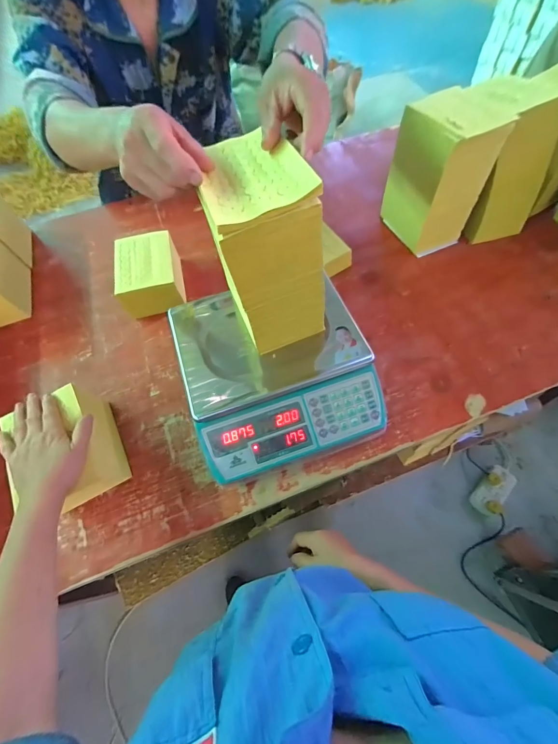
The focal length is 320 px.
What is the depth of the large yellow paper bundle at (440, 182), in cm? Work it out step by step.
Opposite edges: (492, 100), (415, 256)
True size ≈ 35.8 cm
Size in the image = sqrt((492 - 415)^2 + (256 - 100)^2) = 174 px
Distance = focal length * true size / size in the image = 320 * 35.8 / 174 = 65.8 cm
